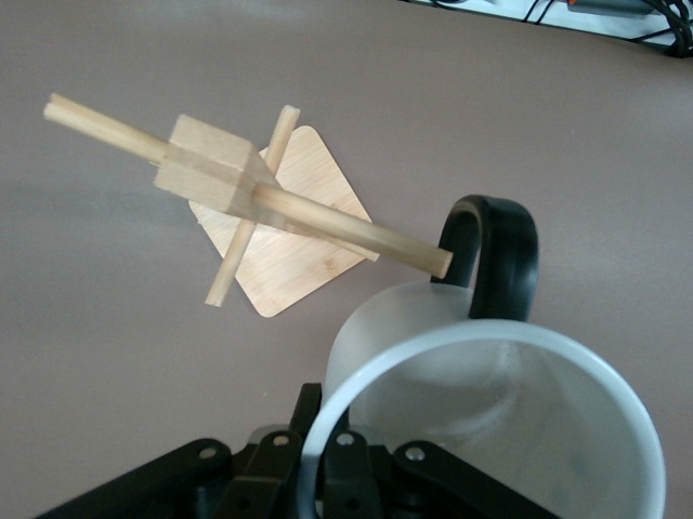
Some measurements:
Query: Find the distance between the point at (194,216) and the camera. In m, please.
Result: 0.467
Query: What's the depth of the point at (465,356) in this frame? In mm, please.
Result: 181
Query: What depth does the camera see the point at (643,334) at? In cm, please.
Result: 50.8
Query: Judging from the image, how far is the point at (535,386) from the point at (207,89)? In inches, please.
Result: 17.7
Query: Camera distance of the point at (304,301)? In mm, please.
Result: 480
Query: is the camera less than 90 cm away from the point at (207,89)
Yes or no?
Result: Yes.
